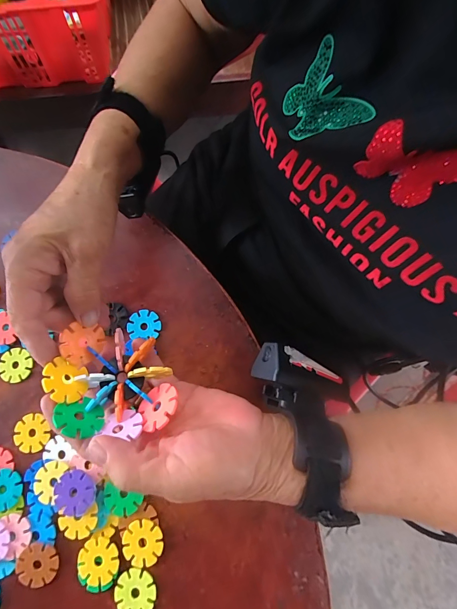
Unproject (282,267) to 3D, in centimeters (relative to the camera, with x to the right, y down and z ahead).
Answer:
(5.3, -4.1, 33.2)

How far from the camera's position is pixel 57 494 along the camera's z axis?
10.12 inches

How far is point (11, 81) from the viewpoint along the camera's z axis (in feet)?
1.858

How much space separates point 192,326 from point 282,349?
96 mm

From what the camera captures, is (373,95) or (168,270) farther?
(168,270)

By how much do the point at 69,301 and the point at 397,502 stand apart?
0.234 metres

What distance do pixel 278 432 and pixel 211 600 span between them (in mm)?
157

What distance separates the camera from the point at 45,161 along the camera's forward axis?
1.056ft

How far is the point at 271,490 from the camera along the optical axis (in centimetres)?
20.1

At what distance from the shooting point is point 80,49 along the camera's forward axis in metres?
0.564

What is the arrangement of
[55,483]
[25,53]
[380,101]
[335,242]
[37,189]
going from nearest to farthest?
[380,101], [335,242], [55,483], [37,189], [25,53]

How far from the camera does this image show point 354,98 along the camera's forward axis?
0.181 meters

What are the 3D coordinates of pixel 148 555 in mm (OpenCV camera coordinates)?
(-66, 196, 261)

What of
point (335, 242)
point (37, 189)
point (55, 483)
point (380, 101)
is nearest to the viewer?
point (380, 101)

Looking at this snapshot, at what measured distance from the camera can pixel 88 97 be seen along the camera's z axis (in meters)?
0.578

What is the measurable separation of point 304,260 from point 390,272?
86 millimetres

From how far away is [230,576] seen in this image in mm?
266

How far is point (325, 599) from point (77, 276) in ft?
0.994

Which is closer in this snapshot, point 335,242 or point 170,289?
point 335,242

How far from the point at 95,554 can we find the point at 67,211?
266mm

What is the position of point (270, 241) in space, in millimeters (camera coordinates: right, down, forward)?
(39, -66, 323)

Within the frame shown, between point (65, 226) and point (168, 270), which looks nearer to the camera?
point (65, 226)

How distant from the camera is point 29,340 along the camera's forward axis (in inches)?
7.57
